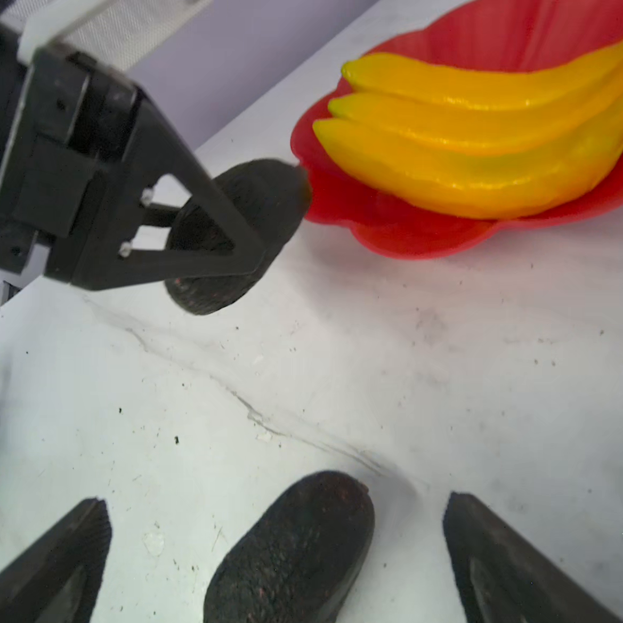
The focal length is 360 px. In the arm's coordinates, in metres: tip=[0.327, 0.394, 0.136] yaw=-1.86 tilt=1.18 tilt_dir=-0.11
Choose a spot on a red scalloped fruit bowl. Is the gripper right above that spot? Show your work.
Red scalloped fruit bowl: at (496, 34)
Going straight down, the gripper lands at: (346, 552)
Gap right in the image ≈ 0.176 m
Gap up in the image ≈ 0.326 m
Image right, in the arm's axes = (cos(yaw), sin(yaw)) = (cos(-1.86), sin(-1.86)) = (-0.285, -0.958)
Image up, in the arm's axes = (-sin(yaw), cos(yaw)) = (0.958, -0.285)
Move = gap right · image right + gap up · image up = 0.176 · (-0.285, -0.958) + 0.326 · (0.958, -0.285) = (0.262, -0.262) m
New position = tip + move = (0.327, 0.394) + (0.262, -0.262) = (0.589, 0.132) m
Length of the move = √(0.262² + (-0.262)²) = 0.371 m
Lined up (within 0.02 m)? 0.371 ≥ 0.02, so no
